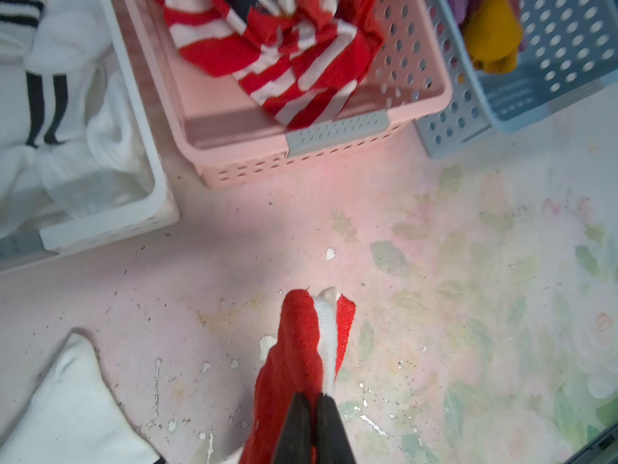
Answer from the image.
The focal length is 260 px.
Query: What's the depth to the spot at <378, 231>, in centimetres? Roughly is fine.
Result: 27 cm.
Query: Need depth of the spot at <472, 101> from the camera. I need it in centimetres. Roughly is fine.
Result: 23 cm.
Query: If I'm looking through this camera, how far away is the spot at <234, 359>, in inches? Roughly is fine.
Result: 9 in.
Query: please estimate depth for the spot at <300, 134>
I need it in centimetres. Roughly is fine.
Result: 18 cm.
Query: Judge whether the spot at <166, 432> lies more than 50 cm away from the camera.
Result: No.
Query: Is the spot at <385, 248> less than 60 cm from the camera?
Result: Yes.
